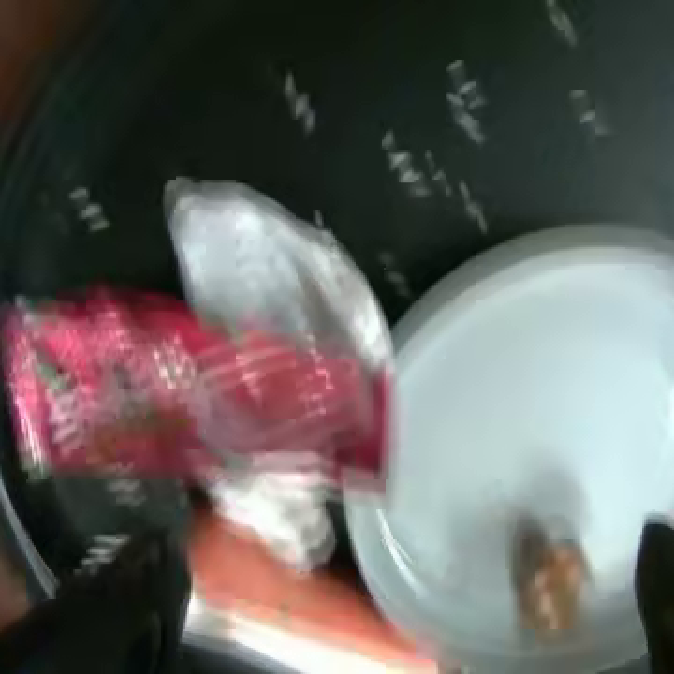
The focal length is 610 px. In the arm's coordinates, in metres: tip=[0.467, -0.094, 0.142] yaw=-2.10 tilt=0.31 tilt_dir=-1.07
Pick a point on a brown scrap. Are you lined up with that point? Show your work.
Brown scrap: pixel (545, 573)
Where the gripper would land: (360, 367)
Error right in the image ≈ 0.078 m
Error up in the image ≈ -0.096 m
Image right, in the arm's axes = (cos(yaw), sin(yaw)) = (cos(-2.10), sin(-2.10)) = (-0.505, -0.863)
Image up, in the arm's axes = (-sin(yaw), cos(yaw)) = (0.863, -0.505)
Move = error right × image right + error up × image up = 0.078 × (-0.505, -0.863) + (-0.096) × (0.863, -0.505) = (-0.122, -0.019) m
New position = tip + move = (0.467, -0.094) + (-0.122, -0.019) = (0.345, -0.113) m
Length of the move = √((-0.122)² + (-0.019)²) = 0.123 m
Lined up (within 0.02 m)? 0.123 ≥ 0.02, so no
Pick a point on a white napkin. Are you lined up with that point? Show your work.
White napkin: pixel (266, 253)
Where the gripper would land: (360, 367)
Error right in the image ≈ -0.032 m
Error up in the image ≈ 0.039 m
Image right, in the arm's axes = (cos(yaw), sin(yaw)) = (cos(-2.10), sin(-2.10)) = (-0.505, -0.863)
Image up, in the arm's axes = (-sin(yaw), cos(yaw)) = (0.863, -0.505)
Move = error right × image right + error up × image up = -0.032 × (-0.505, -0.863) + 0.039 × (0.863, -0.505) = (0.050, 0.008) m
New position = tip + move = (0.467, -0.094) + (0.050, 0.008) = (0.517, -0.086) m
Length of the move = √(0.050² + 0.008²) = 0.051 m
Lined up (within 0.02 m)? 0.051 ≥ 0.02, so no
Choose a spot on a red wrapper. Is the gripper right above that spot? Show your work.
Red wrapper: pixel (173, 382)
Where the gripper would land: (360, 367)
Error right in the image ≈ -0.067 m
Error up in the image ≈ -0.007 m
Image right, in the arm's axes = (cos(yaw), sin(yaw)) = (cos(-2.10), sin(-2.10)) = (-0.505, -0.863)
Image up, in the arm's axes = (-sin(yaw), cos(yaw)) = (0.863, -0.505)
Move = error right × image right + error up × image up = -0.067 × (-0.505, -0.863) + (-0.007) × (0.863, -0.505) = (0.028, 0.061) m
New position = tip + move = (0.467, -0.094) + (0.028, 0.061) = (0.495, -0.033) m
Length of the move = √(0.028² + 0.061²) = 0.067 m
Lined up (within 0.02 m)? 0.067 ≥ 0.02, so no
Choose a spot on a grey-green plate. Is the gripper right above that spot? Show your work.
Grey-green plate: pixel (585, 412)
Where the gripper would land: (360, 367)
Error right in the image ≈ 0.099 m
Error up in the image ≈ -0.031 m
Image right, in the arm's axes = (cos(yaw), sin(yaw)) = (cos(-2.10), sin(-2.10)) = (-0.505, -0.863)
Image up, in the arm's axes = (-sin(yaw), cos(yaw)) = (0.863, -0.505)
Move = error right × image right + error up × image up = 0.099 × (-0.505, -0.863) + (-0.031) × (0.863, -0.505) = (-0.077, -0.070) m
New position = tip + move = (0.467, -0.094) + (-0.077, -0.070) = (0.390, -0.164) m
Length of the move = √((-0.077)² + (-0.070)²) = 0.104 m
Lined up (within 0.02 m)? 0.104 ≥ 0.02, so no
